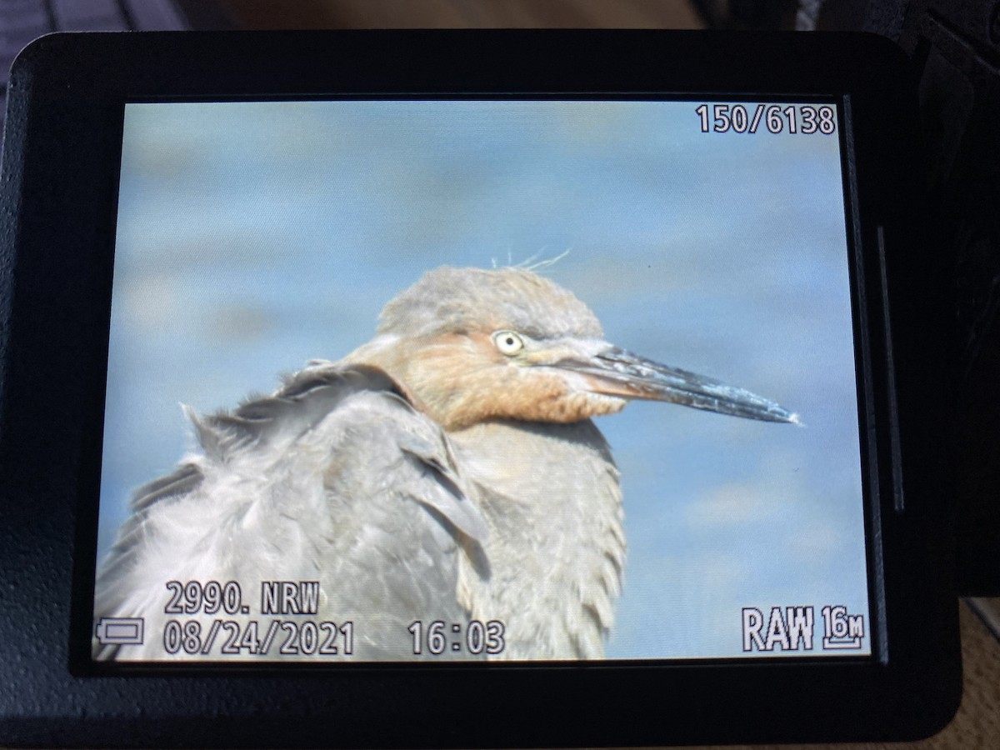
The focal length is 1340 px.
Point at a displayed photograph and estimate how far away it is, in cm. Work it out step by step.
Pixel: (482, 382)
Opposite edges: (110, 388), (854, 382)
Span in the image = sqrt((854 - 110)^2 + (388 - 382)^2) = 744 px
Real span ≈ 6.5 cm
Distance = focal length * real span / span in the image = 1340 * 6.5 / 744 = 11.7 cm
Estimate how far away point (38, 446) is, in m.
0.115
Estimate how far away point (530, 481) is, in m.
0.118
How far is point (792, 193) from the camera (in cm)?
12.0
